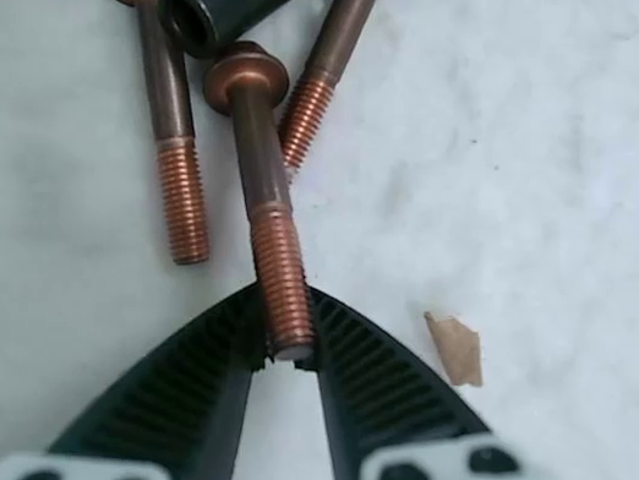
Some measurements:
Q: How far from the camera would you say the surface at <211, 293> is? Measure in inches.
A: 5.7 in or so.
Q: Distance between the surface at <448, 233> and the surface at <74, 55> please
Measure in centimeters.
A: I get 11.2 cm.
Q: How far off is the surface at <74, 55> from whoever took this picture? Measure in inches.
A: I'd say 5.8 in.
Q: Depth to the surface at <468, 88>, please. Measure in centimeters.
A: 15.4 cm from the camera.
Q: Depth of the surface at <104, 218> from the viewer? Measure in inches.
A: Around 5.7 in.
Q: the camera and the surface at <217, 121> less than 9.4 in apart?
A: Yes.
